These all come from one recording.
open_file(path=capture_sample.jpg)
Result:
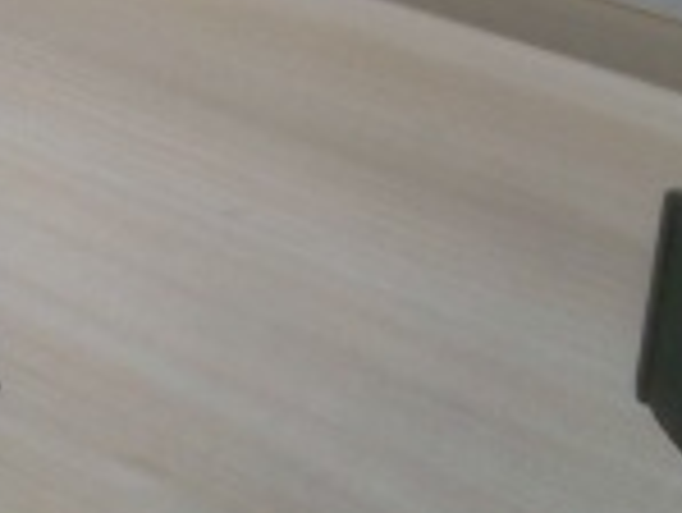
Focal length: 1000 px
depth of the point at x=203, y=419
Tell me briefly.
About 16.9 cm from the camera.
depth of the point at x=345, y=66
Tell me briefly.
Estimated at 20.1 cm.
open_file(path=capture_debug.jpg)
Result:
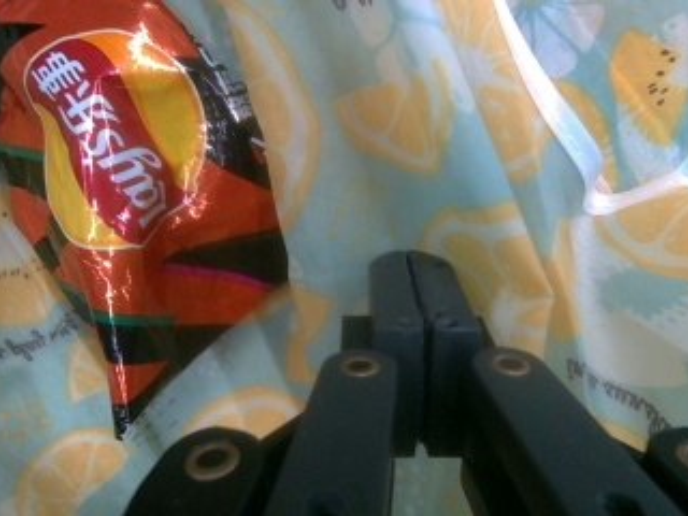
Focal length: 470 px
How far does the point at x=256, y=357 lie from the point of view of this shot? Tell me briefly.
It's about 14.0 cm away.
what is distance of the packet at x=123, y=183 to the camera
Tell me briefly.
9.9 cm.
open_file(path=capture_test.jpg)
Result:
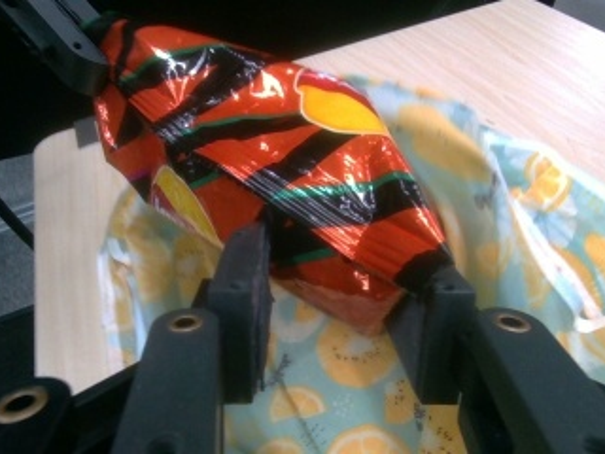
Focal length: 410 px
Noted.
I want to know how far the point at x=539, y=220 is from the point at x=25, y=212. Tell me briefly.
I get 136.6 cm.
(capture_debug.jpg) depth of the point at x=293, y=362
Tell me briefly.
Roughly 13.9 cm from the viewpoint.
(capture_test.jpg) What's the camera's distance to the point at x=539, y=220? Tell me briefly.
About 27.4 cm from the camera.
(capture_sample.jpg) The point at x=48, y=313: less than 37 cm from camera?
yes
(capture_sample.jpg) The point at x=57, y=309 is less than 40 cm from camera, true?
yes
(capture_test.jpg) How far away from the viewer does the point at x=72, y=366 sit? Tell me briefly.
Estimated at 24.5 cm.
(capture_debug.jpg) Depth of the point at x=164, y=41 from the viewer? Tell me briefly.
That's 10.4 cm.
